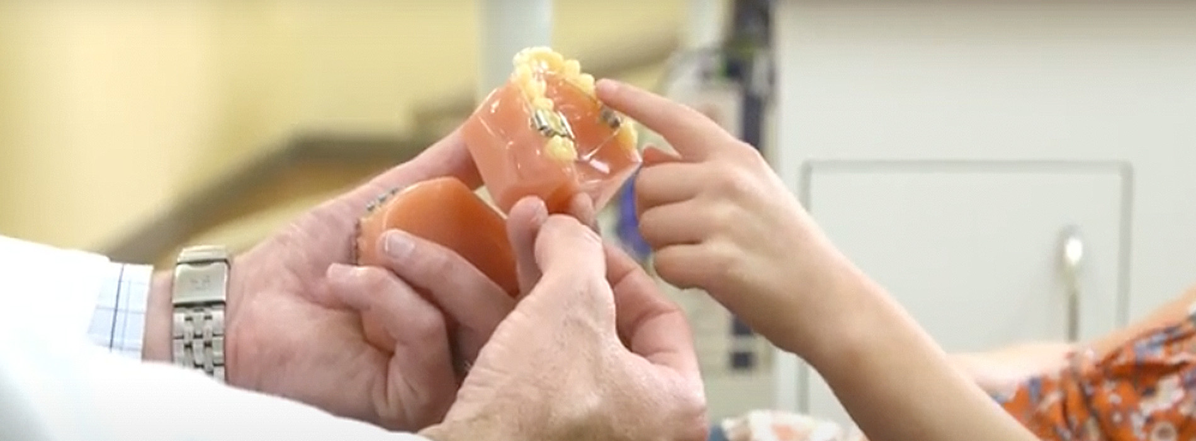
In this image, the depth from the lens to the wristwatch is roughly 102 cm.
